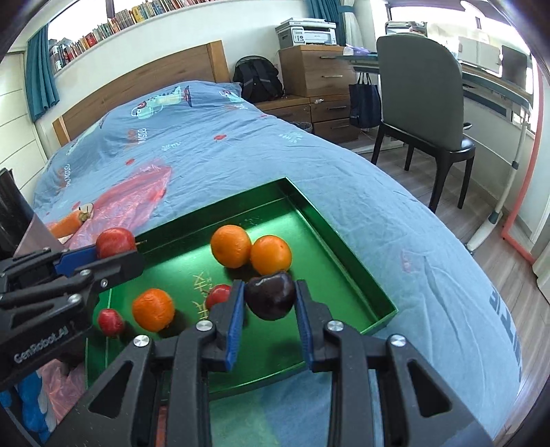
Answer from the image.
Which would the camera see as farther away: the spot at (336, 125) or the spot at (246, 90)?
The spot at (336, 125)
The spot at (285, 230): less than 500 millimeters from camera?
Yes
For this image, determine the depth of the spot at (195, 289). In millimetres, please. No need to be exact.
215 millimeters
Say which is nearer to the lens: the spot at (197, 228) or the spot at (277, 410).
The spot at (277, 410)
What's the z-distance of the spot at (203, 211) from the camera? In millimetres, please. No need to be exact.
269 millimeters
